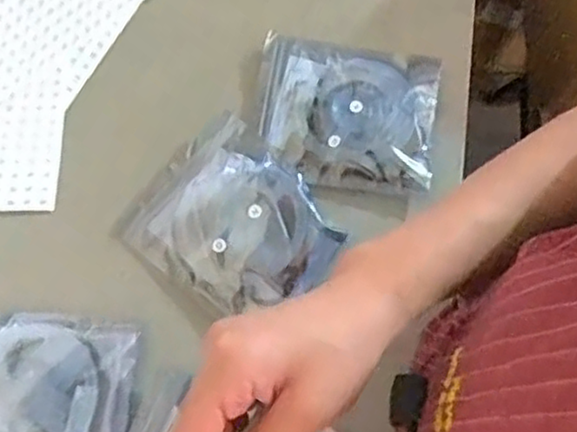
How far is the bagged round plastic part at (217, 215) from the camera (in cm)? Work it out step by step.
Edge pixels: (174, 157), (314, 287)
Actual size ≈ 14.5 cm
Apparent size = √((314 − 174)² + (287 − 157)²) = 191 px
Focal length ≈ 690 px
Depth = focal length × actual size / apparent size = 690 × 14.5 / 191 = 52.4 cm
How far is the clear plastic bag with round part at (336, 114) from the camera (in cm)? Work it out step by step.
Edge pixels: (254, 102), (433, 130)
Actual size ≈ 14.7 cm
Apparent size = √((433 − 254)² + (130 − 102)²) = 181 px
Depth = focal length × actual size / apparent size = 690 × 14.7 / 181 = 56.0 cm
